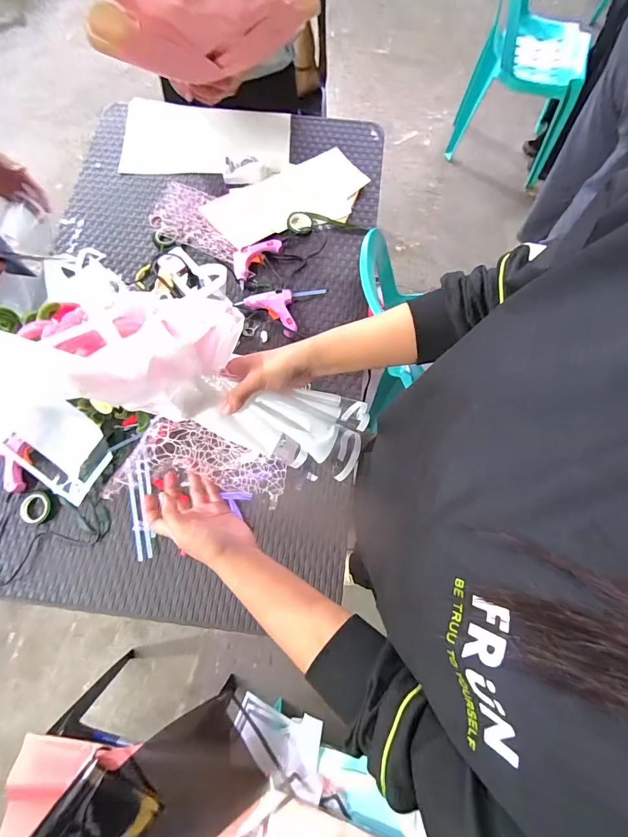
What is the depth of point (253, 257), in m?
0.846
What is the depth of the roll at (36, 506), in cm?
70.6
